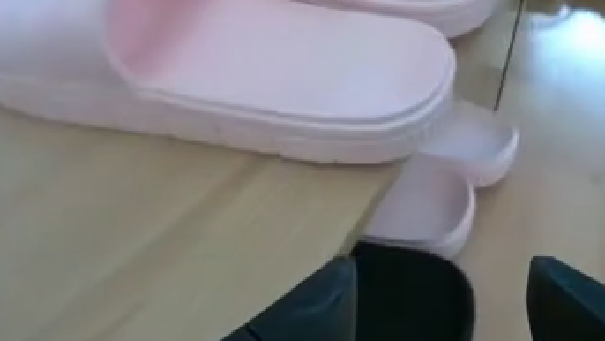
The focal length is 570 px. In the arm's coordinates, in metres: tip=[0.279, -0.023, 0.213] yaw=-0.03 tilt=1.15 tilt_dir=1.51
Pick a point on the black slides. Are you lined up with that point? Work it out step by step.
Black slides: pixel (411, 315)
Spot straight below the gripper: below the image
Offset right in the image ≈ 0.020 m
Offset up in the image ≈ 0.118 m
Image right, in the arm's axes = (cos(yaw), sin(yaw)) = (cos(-0.03), sin(-0.03)) = (1.000, -0.030)
Image up, in the arm's axes = (-sin(yaw), cos(yaw)) = (0.030, 1.000)
Move = offset right · image right + offset up · image up = 0.020 · (1.000, -0.030) + 0.118 · (0.030, 1.000) = (0.024, 0.117) m
New position = tip + move = (0.279, -0.023) + (0.024, 0.117) = (0.303, 0.094) m
Distance to move = √(0.024² + 0.117²) = 0.119 m
Lined up (within 0.02 m)? 0.119 ≥ 0.02, so no
